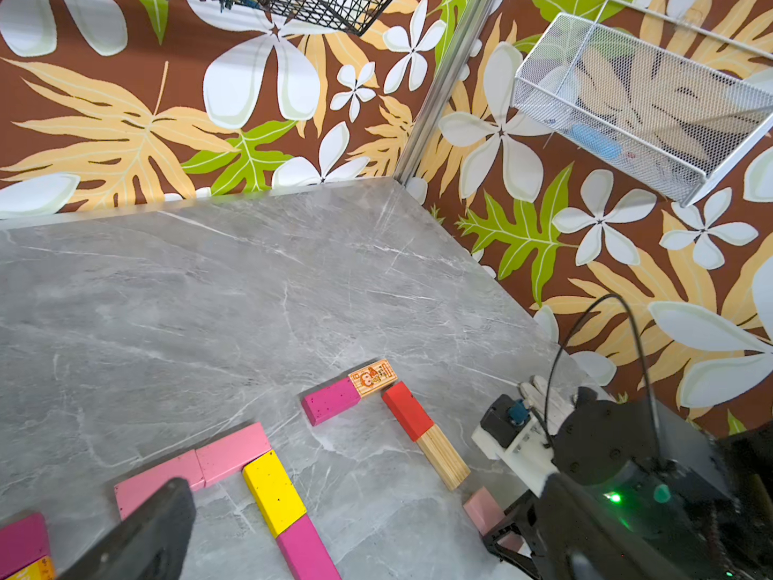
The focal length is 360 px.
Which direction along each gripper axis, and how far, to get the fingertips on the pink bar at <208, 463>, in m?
left 0.135, then down 0.176, then forward 0.155

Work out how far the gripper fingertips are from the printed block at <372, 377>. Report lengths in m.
0.342

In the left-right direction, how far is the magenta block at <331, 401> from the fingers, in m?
left 0.036

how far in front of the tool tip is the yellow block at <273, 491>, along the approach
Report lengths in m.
0.148

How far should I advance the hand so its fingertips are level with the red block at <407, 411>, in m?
0.255

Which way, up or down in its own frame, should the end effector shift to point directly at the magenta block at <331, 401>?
down

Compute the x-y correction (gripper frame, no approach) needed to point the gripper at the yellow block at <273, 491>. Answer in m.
left 0.080, then down 0.201

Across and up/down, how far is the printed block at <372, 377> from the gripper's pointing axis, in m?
right 0.010, then down 0.192

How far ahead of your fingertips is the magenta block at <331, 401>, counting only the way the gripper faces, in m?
0.239

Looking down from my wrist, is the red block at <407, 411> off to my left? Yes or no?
No

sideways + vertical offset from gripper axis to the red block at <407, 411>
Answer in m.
right 0.049, then down 0.216

